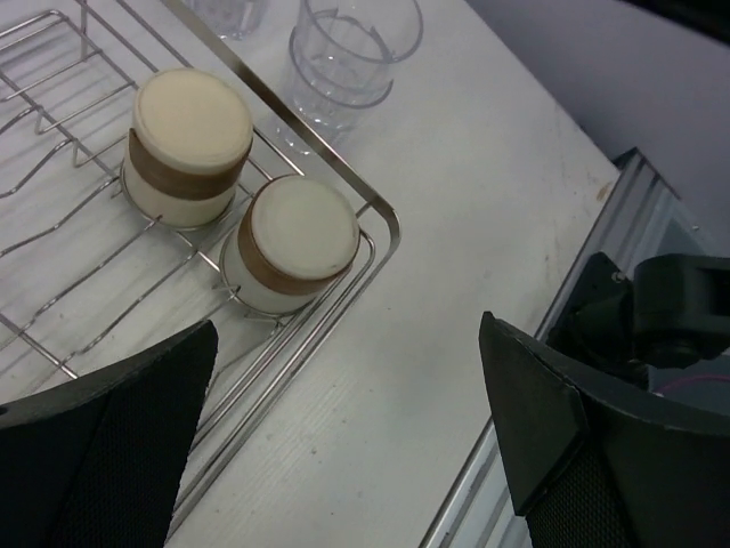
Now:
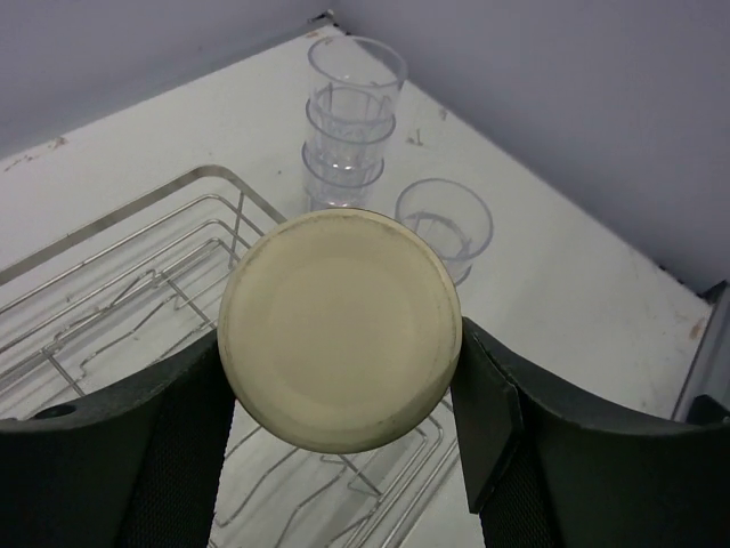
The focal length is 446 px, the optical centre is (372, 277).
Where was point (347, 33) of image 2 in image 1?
out of view
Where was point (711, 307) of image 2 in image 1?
[619, 172]
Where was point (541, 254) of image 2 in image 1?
[467, 97]
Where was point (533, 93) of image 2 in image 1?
out of view
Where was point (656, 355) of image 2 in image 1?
[564, 213]
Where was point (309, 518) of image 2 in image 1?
hidden
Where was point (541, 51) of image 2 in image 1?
out of view
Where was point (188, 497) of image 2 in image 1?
on the gripper
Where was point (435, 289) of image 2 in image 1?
moved
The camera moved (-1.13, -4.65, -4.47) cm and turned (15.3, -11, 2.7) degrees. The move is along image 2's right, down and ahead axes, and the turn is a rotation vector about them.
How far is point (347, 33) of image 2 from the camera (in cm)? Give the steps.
In image 1: out of view, so can't triangulate
Depth ≈ 75.2 cm
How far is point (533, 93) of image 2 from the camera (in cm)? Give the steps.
In image 1: out of view, so can't triangulate
Depth ≈ 62.3 cm
